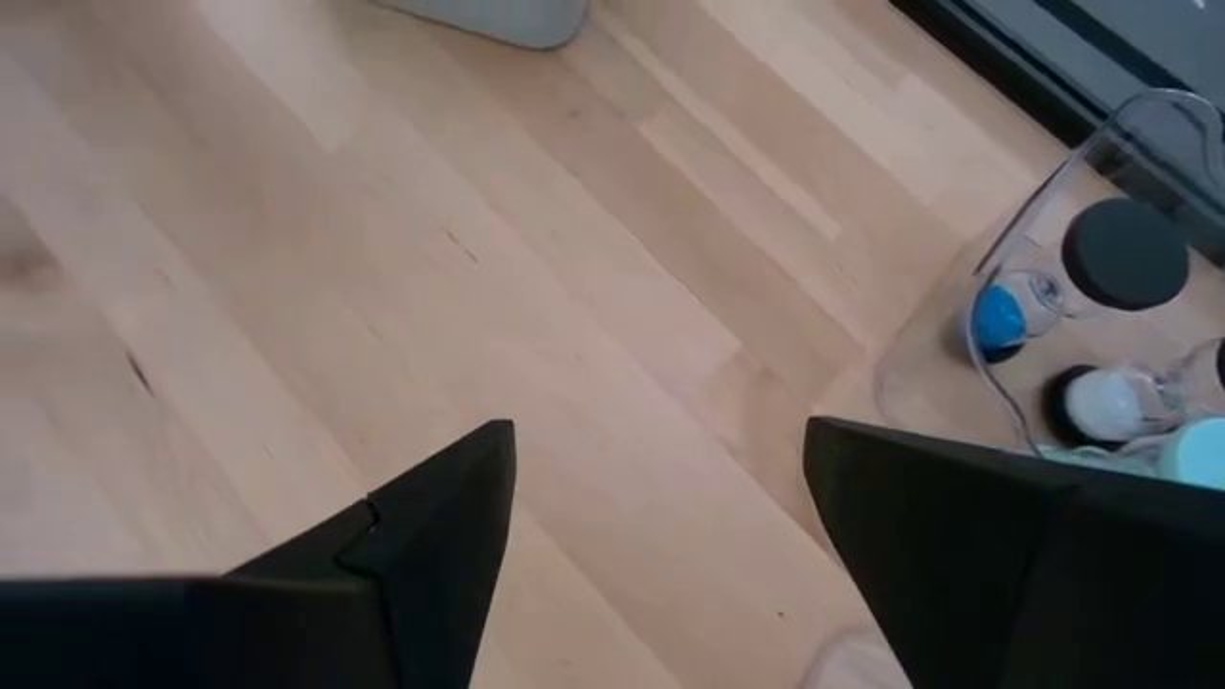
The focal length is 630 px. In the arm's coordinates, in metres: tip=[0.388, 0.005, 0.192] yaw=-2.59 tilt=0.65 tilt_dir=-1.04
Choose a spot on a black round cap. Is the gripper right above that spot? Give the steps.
Black round cap: pixel (1124, 247)
Where the gripper would land: (623, 498)
Offset right in the image ~ 0.195 m
Offset up in the image ~ 0.094 m
Image right, in the arm's axes = (cos(yaw), sin(yaw)) = (cos(-2.59), sin(-2.59)) = (-0.852, -0.524)
Image up, in the arm's axes = (-sin(yaw), cos(yaw)) = (0.524, -0.852)
Move = offset right * image right + offset up * image up = 0.195 * (-0.852, -0.524) + 0.094 * (0.524, -0.852) = (-0.117, -0.182) m
Goal = tip + move = (0.388, 0.005) + (-0.117, -0.182) = (0.271, -0.177) m
Length of the move = sqrt((-0.117)**2 + (-0.182)**2) = 0.216 m
Lined up (within 0.02 m)? 0.216 >= 0.02, so no
